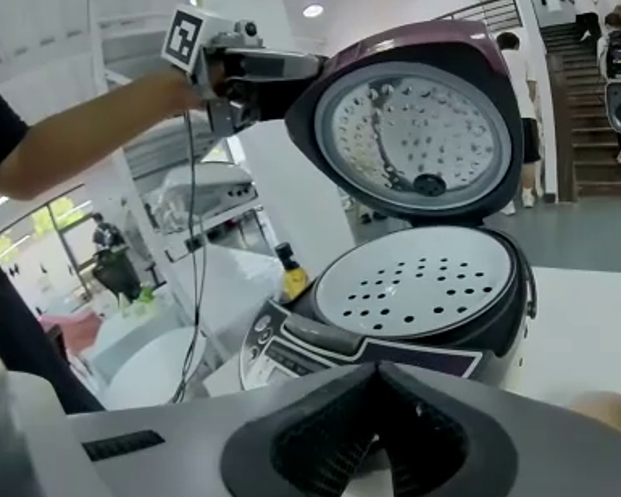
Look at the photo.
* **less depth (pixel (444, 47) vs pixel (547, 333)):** Pixel (444, 47)
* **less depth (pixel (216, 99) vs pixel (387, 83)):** Pixel (387, 83)
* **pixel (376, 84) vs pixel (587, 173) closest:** Pixel (376, 84)
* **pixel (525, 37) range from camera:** 1.058 m
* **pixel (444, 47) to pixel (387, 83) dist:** 0.065 m
